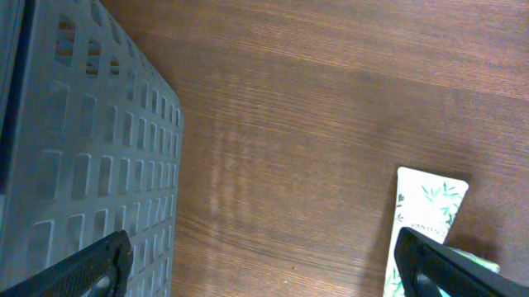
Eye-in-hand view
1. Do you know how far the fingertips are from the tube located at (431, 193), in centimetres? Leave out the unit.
31.4
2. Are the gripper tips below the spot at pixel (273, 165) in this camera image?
yes
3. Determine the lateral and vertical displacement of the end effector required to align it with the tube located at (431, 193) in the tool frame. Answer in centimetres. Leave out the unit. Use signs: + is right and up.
[20.6, -12.3]
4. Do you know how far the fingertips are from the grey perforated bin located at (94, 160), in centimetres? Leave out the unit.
13.3
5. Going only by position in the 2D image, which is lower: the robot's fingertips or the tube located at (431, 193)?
the robot's fingertips
